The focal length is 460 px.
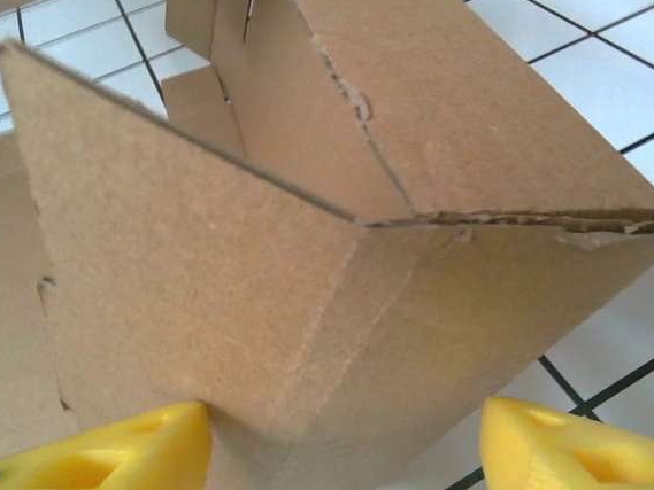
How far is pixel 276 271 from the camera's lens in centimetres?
6.3

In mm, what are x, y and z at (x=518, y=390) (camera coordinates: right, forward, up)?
(82, 191, -63)

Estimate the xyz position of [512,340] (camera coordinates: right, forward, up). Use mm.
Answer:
(36, 87, -19)

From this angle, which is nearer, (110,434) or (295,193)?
(295,193)

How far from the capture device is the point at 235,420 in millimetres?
93

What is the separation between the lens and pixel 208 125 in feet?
1.057

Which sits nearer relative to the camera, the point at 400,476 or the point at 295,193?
the point at 295,193

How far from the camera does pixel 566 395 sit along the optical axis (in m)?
0.187

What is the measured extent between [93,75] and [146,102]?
0.079m

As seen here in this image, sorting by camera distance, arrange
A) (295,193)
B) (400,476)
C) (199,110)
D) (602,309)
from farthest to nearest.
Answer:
(199,110), (602,309), (400,476), (295,193)

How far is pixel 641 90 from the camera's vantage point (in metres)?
0.290

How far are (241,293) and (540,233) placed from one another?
0.144ft

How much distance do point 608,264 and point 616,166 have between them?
0.056 ft

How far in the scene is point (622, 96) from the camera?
0.947 feet

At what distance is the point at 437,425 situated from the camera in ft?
0.398

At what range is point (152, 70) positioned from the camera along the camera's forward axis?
0.389 meters

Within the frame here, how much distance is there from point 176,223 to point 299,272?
0.019 metres

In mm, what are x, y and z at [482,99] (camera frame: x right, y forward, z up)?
(29, 86, 28)

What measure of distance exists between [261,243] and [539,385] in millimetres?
175

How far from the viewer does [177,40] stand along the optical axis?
0.407 m

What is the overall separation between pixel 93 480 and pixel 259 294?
4.2 cm

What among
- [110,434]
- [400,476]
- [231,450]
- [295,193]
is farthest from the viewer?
[400,476]

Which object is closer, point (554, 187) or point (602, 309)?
point (554, 187)
